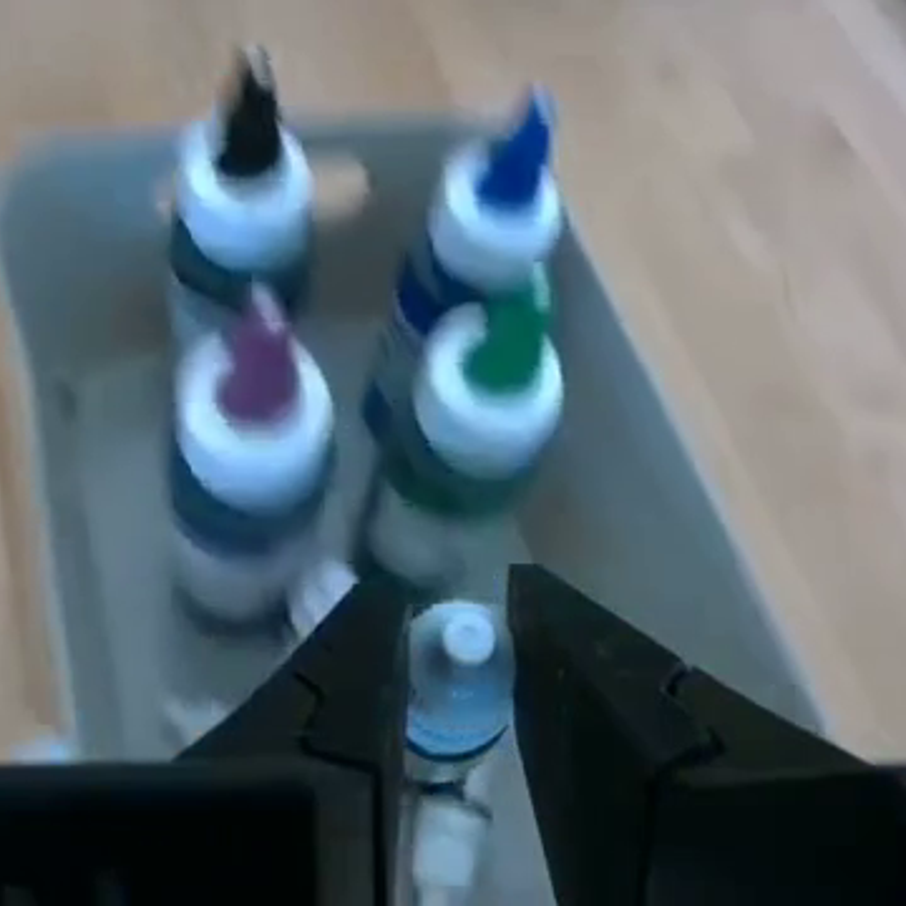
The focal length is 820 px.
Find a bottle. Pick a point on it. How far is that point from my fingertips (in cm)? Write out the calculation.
Where the fingertips would meet: at (457, 596), depth: about 10.9 cm
Bottle: at (240, 227), depth: about 16.7 cm
Forward = object depth - fingertip depth = 16.7 - 10.9 = 5.8 cm
Right of the fingertips: about -3.9 cm
Down from the fingertips: about -6.5 cm
Distance = sqrt(forward^2 + right^2 + down^2) = sqrt(5.8^2 + (-3.9)^2 + (-6.5)^2) = 9.5 cm
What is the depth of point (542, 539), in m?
0.242
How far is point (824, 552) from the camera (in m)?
0.268
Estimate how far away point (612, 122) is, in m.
0.354
